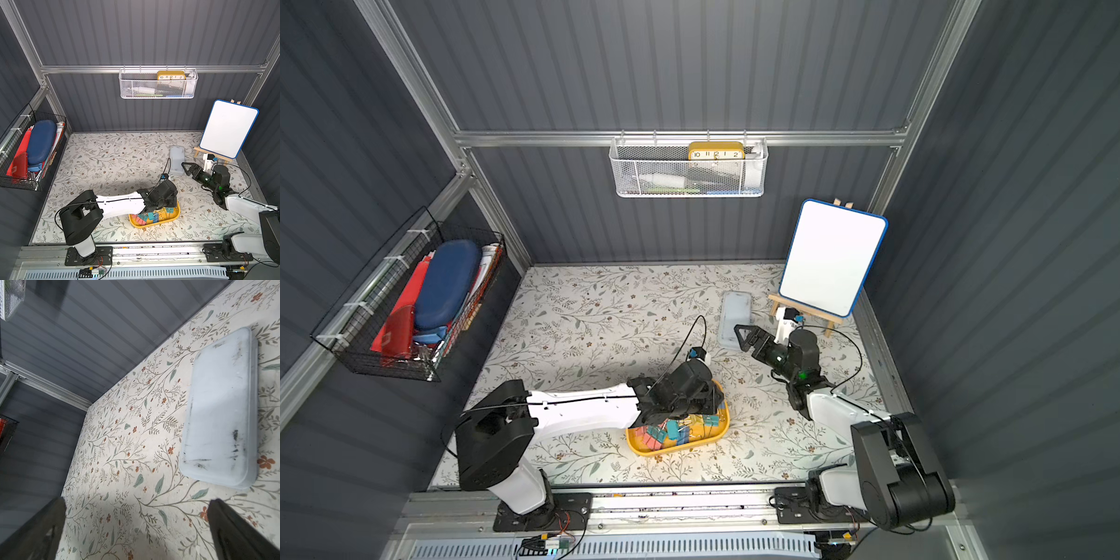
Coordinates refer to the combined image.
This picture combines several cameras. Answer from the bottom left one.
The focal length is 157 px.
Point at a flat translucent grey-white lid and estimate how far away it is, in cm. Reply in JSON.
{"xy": [221, 415], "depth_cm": 19.5}
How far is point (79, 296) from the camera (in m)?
0.421
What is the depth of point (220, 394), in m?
0.206
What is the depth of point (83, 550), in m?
0.394
